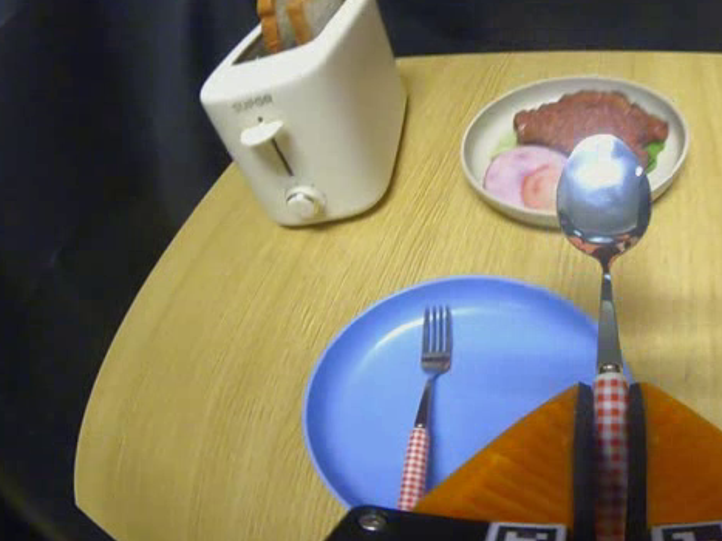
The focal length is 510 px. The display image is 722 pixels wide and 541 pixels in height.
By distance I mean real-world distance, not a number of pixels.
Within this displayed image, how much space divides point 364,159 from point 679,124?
280 mm

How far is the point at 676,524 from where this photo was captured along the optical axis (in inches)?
2.53

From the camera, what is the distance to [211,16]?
29.89 inches

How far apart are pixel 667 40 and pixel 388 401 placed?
60.5 cm

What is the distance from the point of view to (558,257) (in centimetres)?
35.7

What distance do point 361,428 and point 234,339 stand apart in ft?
0.52

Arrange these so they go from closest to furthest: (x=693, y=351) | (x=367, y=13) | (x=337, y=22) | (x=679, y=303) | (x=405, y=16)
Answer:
(x=693, y=351), (x=679, y=303), (x=337, y=22), (x=367, y=13), (x=405, y=16)

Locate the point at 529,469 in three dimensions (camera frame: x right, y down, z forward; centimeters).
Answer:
(3.1, 5.1, 10.1)

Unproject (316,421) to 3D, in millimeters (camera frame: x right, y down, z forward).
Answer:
(-38, 108, 315)

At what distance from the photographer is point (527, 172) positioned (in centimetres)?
40.3

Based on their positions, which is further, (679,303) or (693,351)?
(679,303)

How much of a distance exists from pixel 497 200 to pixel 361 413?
21.4 centimetres

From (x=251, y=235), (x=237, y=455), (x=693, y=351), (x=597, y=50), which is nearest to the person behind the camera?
(x=693, y=351)

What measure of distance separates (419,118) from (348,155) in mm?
182

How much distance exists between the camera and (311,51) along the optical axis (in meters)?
0.36

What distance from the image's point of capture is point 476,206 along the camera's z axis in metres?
0.42

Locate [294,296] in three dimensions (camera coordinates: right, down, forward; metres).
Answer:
(-0.058, 0.025, 0.433)

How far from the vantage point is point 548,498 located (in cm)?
8.9

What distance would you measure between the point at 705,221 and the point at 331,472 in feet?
1.11

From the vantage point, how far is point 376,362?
1.127 ft

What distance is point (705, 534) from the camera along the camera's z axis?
0.06 m

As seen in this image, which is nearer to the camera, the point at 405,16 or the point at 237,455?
the point at 237,455

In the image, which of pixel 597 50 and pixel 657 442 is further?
pixel 597 50
